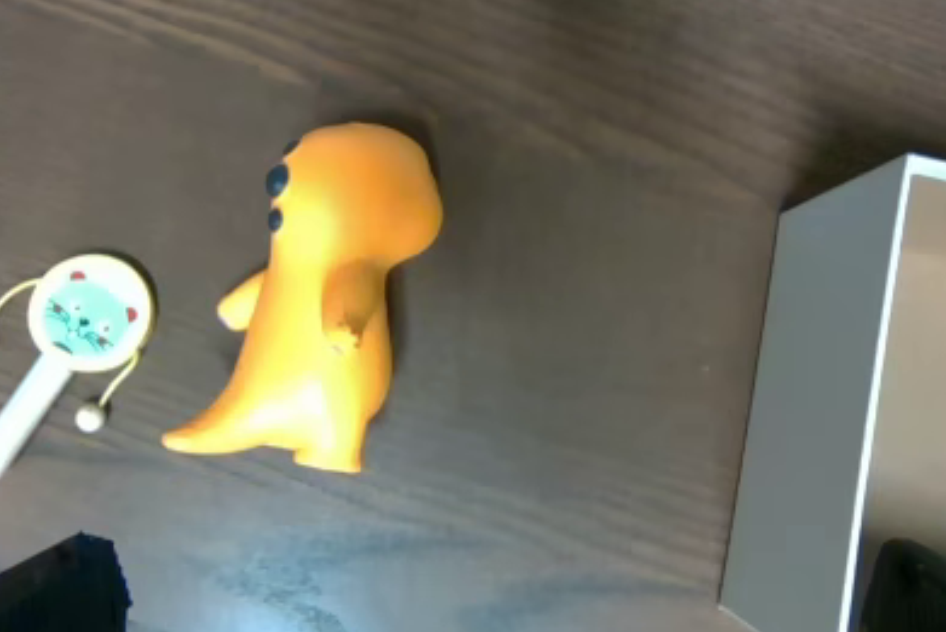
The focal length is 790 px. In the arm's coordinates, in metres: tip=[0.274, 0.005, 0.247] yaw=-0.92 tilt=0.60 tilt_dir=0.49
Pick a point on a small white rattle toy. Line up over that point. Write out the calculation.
Small white rattle toy: pixel (93, 301)
Going straight down, the gripper lands at: (418, 457)
Offset right in the picture ~ -0.140 m
Offset up in the picture ~ 0.065 m
Picture right, in the arm's axes = (cos(yaw), sin(yaw)) = (cos(-0.92), sin(-0.92)) = (0.606, -0.796)
Picture up, in the arm's axes = (-sin(yaw), cos(yaw)) = (0.796, 0.606)
Move = offset right * picture right + offset up * picture up = -0.140 * (0.606, -0.796) + 0.065 * (0.796, 0.606) = (-0.033, 0.151) m
New position = tip + move = (0.274, 0.005) + (-0.033, 0.151) = (0.241, 0.156) m
Length of the move = sqrt((-0.033)**2 + 0.151**2) = 0.155 m
Already lined up (within 0.02 m)? 0.155 >= 0.02, so no
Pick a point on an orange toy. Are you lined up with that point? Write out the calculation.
Orange toy: pixel (356, 216)
Going straight down, the gripper lands at: (418, 457)
Offset right in the picture ~ -0.026 m
Offset up in the picture ~ 0.093 m
Picture right, in the arm's axes = (cos(yaw), sin(yaw)) = (cos(-0.92), sin(-0.92)) = (0.606, -0.796)
Picture up, in the arm's axes = (-sin(yaw), cos(yaw)) = (0.796, 0.606)
Move = offset right * picture right + offset up * picture up = -0.026 * (0.606, -0.796) + 0.093 * (0.796, 0.606) = (0.058, 0.077) m
New position = tip + move = (0.274, 0.005) + (0.058, 0.077) = (0.332, 0.082) m
Length of the move = sqrt(0.058**2 + 0.077**2) = 0.096 m
Lined up (within 0.02 m)? 0.096 >= 0.02, so no
